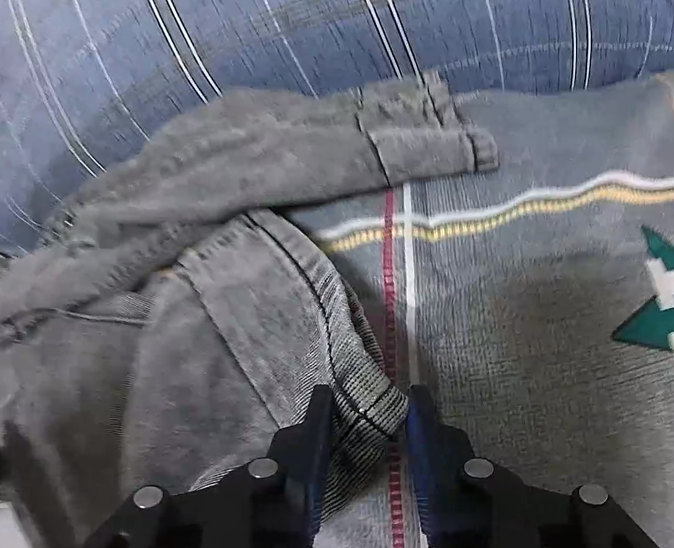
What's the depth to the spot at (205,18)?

About 26.2 cm from the camera.

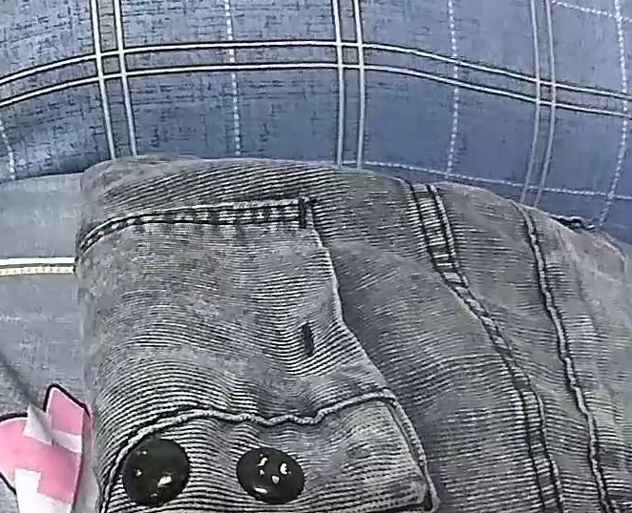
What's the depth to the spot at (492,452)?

About 14.4 cm from the camera.

